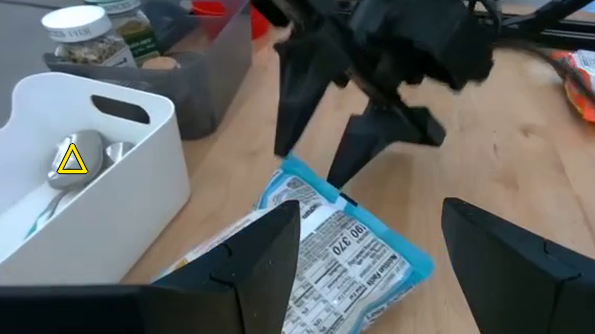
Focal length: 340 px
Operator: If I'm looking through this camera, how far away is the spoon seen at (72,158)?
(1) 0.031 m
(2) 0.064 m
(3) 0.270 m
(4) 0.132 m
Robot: (3)
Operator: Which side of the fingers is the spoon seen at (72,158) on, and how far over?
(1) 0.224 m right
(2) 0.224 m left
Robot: (2)
